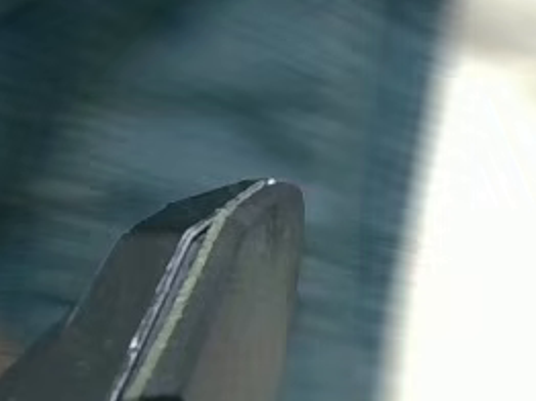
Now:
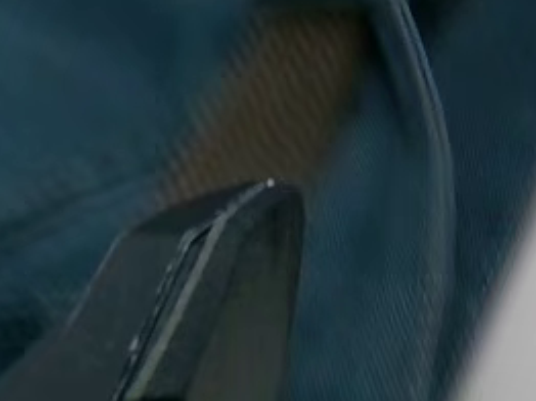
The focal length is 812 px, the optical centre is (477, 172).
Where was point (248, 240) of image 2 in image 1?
on the gripper
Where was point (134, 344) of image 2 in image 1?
on the gripper
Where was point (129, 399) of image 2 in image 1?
on the gripper
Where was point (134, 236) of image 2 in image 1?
on the gripper
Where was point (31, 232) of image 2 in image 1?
out of view
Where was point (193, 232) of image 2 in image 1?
on the gripper
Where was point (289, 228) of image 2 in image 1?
on the gripper
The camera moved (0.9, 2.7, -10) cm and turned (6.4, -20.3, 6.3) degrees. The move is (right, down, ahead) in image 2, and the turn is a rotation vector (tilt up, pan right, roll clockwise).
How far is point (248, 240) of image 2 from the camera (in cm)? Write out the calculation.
Match in image 1: it moves with the camera, so can't triangulate
Depth by eye ~ 7.4 cm
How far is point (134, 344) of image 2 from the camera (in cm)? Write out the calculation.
Match in image 1: it moves with the camera, so can't triangulate
Depth by eye ~ 6.0 cm
